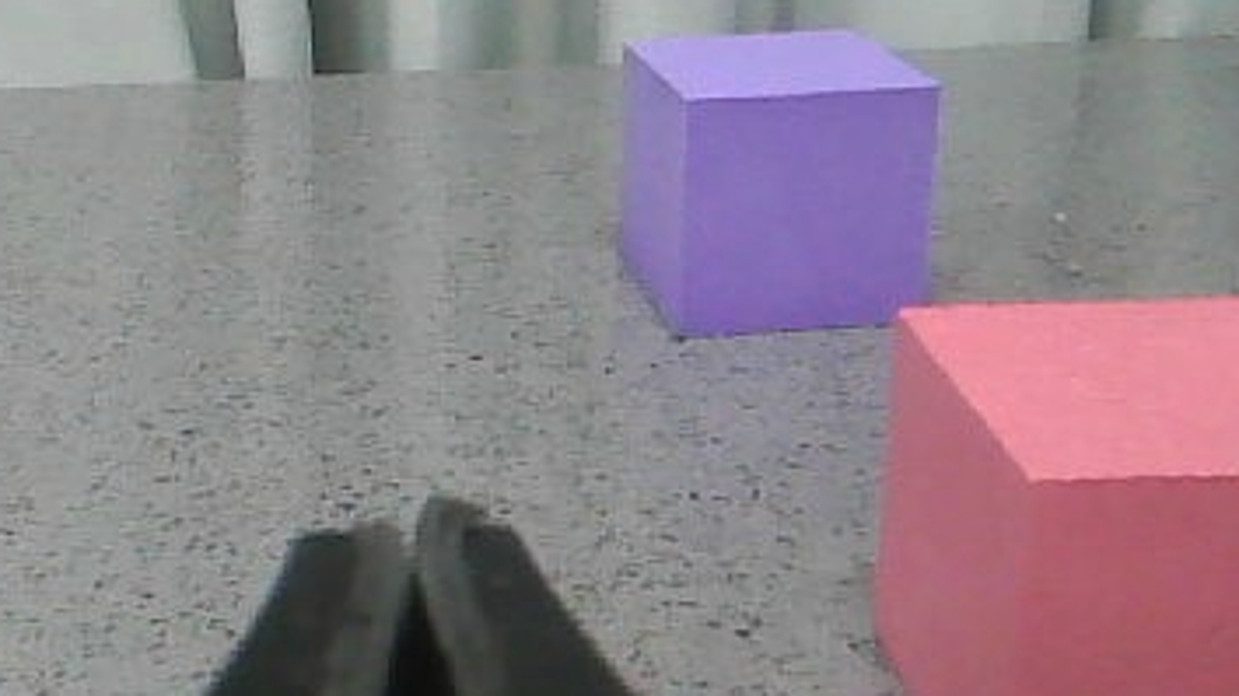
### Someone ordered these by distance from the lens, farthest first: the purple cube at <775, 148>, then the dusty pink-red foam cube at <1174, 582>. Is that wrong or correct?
correct

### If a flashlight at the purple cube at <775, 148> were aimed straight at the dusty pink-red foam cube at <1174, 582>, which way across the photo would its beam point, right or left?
right

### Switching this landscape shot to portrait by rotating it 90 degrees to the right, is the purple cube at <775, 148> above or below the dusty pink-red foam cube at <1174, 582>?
above

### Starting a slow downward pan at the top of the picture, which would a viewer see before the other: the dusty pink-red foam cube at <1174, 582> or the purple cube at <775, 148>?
the purple cube

